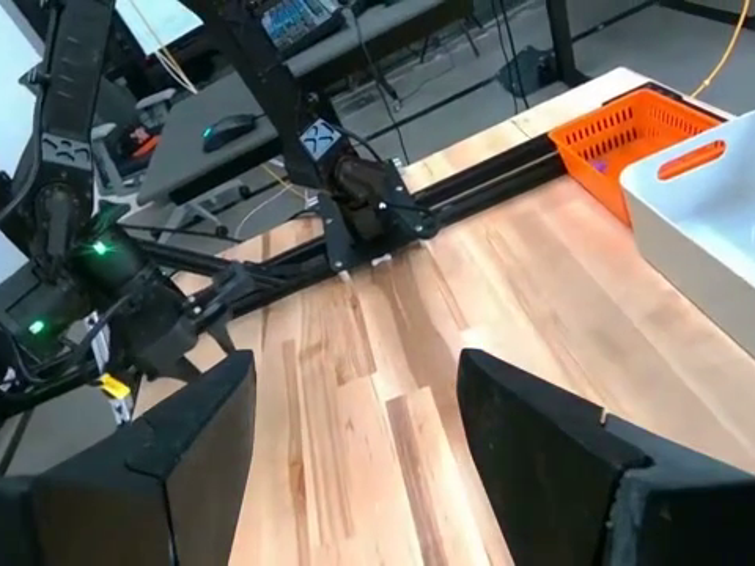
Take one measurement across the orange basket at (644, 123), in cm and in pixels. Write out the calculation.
Actual size ≈ 12.6 cm
Opposite edges: (583, 186), (661, 96)
Size in the image = √((661 - 583)² + (186 - 96)²) = 119 px
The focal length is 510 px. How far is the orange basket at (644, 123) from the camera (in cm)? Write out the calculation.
Distance = focal length · actual size / size in the image = 510 · 12.6 / 119 = 54.0 cm
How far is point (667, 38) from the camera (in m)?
2.325
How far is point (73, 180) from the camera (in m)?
0.420
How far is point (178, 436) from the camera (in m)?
0.066
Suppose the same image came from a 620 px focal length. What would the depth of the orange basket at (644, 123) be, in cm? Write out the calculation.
Distance = focal length · actual size / size in the image = 620 · 12.6 / 119 = 65.6 cm
